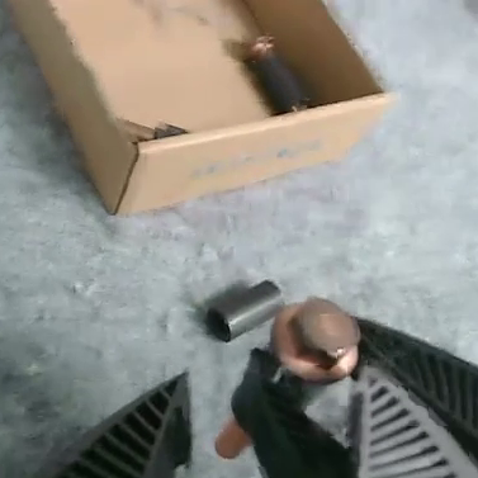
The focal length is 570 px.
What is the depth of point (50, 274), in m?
0.206
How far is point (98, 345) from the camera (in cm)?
20.3
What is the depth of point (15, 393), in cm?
19.0
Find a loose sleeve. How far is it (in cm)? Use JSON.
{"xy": [241, 310], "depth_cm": 22.1}
